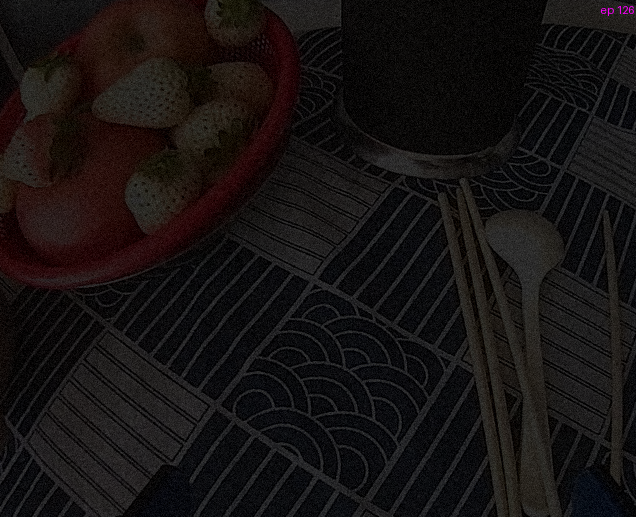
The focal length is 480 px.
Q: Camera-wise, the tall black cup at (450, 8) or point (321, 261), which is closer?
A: tall black cup at (450, 8)
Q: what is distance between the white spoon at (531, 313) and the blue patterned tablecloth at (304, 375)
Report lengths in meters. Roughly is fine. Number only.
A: 0.11
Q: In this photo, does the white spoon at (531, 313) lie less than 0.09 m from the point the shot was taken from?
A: No.
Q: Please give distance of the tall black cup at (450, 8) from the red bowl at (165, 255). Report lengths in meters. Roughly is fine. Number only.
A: 0.16
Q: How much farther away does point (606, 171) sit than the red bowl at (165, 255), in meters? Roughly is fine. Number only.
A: 0.08
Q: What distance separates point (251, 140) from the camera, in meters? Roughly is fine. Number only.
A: 0.19
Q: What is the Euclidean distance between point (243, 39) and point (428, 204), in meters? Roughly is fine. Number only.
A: 0.13
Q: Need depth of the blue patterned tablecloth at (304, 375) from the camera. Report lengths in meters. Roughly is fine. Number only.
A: 0.20
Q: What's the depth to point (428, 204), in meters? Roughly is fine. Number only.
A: 0.24
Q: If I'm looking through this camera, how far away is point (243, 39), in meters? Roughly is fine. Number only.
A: 0.21
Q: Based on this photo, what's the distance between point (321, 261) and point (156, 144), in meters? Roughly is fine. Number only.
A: 0.09
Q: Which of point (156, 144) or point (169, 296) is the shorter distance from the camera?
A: point (156, 144)
